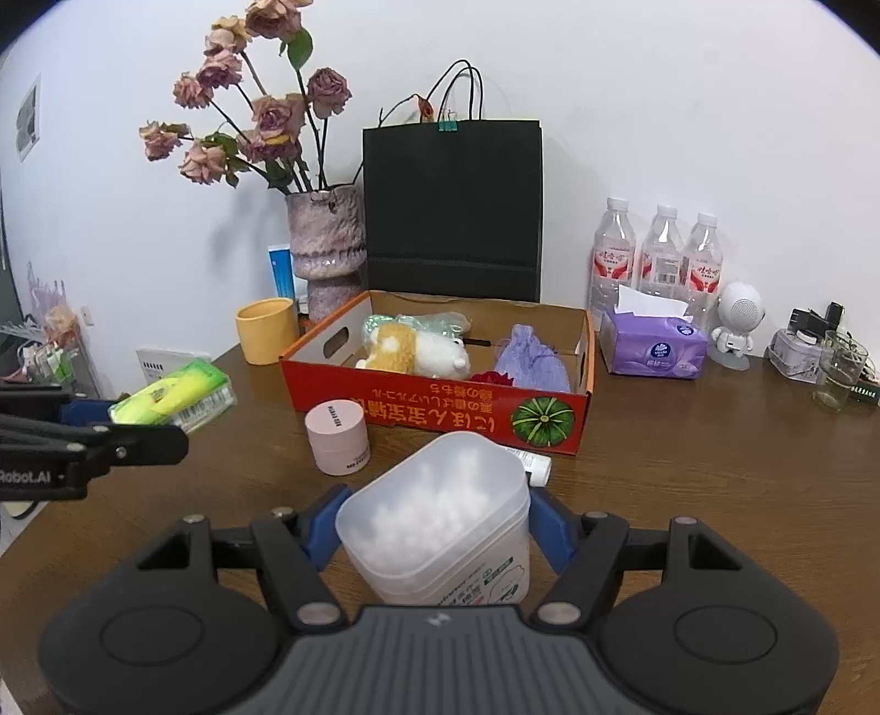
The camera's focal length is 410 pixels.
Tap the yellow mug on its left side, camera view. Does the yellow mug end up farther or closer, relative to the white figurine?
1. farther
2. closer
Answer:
2
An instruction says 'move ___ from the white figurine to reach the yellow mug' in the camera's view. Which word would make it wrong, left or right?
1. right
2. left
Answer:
1
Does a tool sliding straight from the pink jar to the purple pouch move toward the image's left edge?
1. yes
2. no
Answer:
2
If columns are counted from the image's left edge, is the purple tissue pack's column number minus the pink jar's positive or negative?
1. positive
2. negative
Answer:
1
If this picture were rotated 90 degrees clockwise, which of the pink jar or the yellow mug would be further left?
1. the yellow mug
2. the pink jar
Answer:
2
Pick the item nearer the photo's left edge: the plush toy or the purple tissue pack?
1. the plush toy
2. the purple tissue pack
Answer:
1
